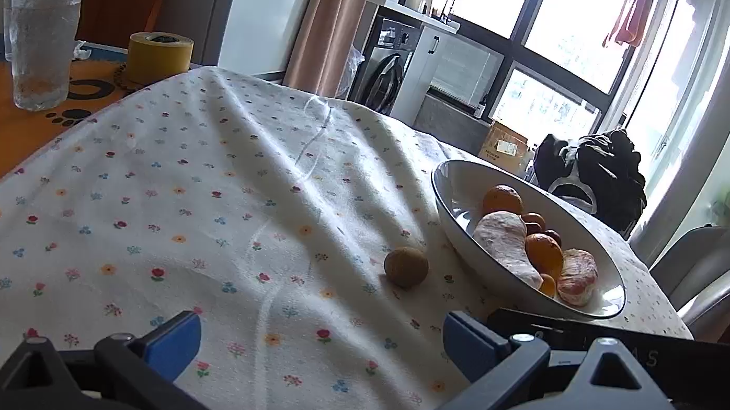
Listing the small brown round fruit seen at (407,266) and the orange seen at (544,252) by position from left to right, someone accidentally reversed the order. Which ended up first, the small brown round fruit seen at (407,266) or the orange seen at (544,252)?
the orange

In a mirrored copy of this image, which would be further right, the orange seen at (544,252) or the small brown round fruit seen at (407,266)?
the small brown round fruit

